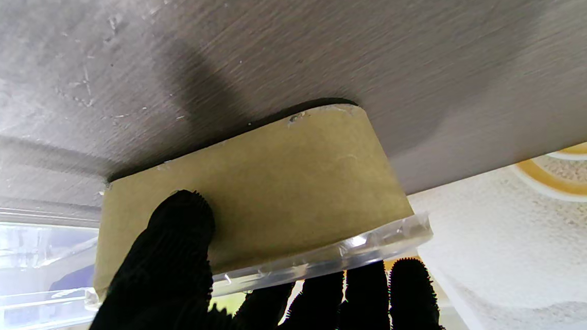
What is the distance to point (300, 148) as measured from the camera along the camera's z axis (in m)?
0.098

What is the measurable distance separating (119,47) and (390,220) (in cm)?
8.9

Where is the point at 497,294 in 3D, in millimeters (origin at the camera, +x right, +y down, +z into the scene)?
(180, 114, 255)

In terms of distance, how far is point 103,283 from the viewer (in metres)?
0.105

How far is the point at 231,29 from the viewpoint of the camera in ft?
0.231

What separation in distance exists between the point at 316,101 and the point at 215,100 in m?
0.035

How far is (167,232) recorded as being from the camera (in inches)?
2.75

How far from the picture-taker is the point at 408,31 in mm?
84

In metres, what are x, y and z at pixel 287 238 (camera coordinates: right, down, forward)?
(-0.002, 0.024, 0.091)

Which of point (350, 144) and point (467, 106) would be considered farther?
point (467, 106)

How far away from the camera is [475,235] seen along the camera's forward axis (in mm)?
282

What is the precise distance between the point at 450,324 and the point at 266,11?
308mm

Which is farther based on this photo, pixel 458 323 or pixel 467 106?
pixel 458 323

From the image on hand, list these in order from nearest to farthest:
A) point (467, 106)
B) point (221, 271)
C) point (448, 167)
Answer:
point (221, 271)
point (467, 106)
point (448, 167)

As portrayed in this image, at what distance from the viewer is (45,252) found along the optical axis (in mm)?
168

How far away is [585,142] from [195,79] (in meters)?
0.337

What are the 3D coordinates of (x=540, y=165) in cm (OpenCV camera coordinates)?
(23.4, 0.1, 28.1)

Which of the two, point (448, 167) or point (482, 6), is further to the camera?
point (448, 167)

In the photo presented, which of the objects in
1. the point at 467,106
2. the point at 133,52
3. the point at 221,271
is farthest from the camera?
the point at 467,106

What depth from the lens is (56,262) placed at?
0.556 feet

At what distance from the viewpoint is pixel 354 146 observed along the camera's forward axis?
96 millimetres

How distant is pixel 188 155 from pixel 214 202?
0.96 inches
